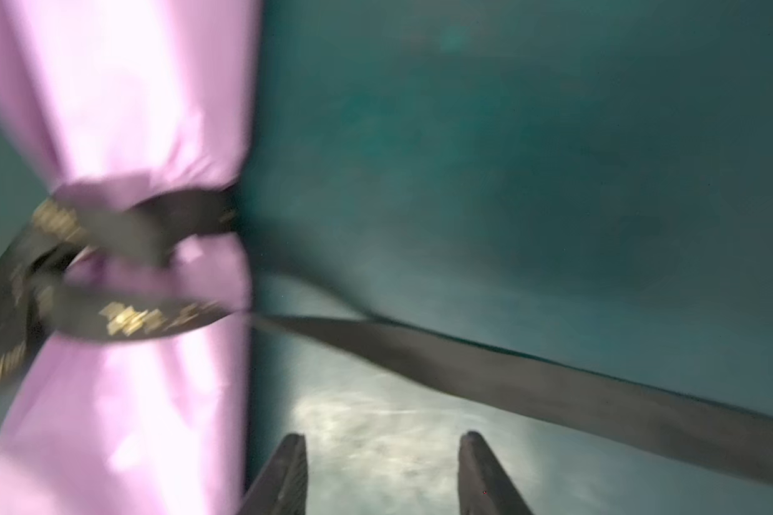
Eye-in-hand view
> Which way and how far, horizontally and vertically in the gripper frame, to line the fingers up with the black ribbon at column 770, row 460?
right by 16.3 centimeters, then down by 7.2 centimeters
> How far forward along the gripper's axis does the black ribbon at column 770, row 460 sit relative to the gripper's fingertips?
approximately 4.8 centimeters
